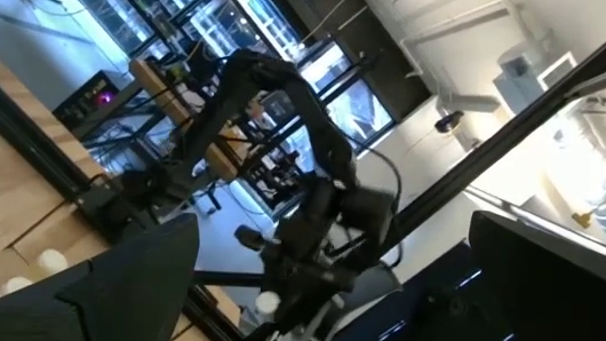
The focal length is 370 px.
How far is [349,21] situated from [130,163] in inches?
134.76

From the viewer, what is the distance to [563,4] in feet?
8.814

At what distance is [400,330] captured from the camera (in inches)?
111.53

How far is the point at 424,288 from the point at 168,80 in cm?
245.3

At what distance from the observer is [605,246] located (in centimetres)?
278.9

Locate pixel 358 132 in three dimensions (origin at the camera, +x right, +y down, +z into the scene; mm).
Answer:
(740, -516, 4970)

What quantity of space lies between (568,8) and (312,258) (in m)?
3.178

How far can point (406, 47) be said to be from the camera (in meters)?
4.955

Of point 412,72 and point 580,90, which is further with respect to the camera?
point 412,72

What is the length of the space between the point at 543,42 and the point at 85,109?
3.590 metres

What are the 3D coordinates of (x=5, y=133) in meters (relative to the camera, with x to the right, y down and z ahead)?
(-0.500, -0.063, 0.611)

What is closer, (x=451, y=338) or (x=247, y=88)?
(x=247, y=88)

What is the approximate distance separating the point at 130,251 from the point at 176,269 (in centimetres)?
1.6

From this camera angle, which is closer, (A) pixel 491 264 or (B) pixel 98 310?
(B) pixel 98 310

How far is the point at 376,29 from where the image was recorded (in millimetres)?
4887

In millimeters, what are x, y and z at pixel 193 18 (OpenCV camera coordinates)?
(-1255, -1740, 4200)

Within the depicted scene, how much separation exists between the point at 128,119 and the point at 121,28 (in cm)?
227.2

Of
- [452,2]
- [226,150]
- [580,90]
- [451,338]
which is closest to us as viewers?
[580,90]

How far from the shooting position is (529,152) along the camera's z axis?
378.9cm

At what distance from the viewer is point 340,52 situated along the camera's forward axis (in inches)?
187.48

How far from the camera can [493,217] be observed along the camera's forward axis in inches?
3.87

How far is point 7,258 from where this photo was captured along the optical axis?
0.459 metres

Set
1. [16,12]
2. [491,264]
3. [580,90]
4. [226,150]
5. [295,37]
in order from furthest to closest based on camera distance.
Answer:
[295,37] > [16,12] > [226,150] > [580,90] > [491,264]
